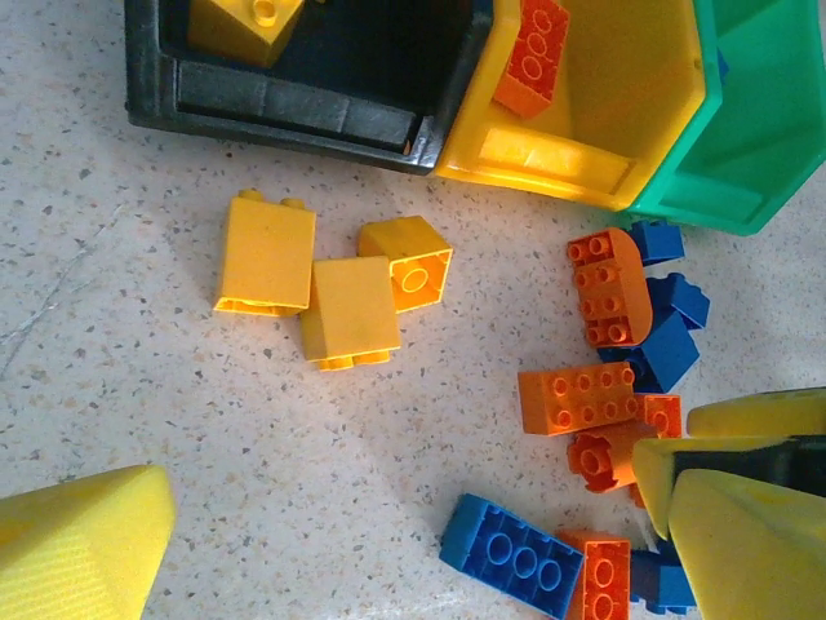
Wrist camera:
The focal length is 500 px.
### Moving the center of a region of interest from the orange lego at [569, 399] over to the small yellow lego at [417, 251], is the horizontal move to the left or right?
left

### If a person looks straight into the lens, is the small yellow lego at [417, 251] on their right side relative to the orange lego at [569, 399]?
yes

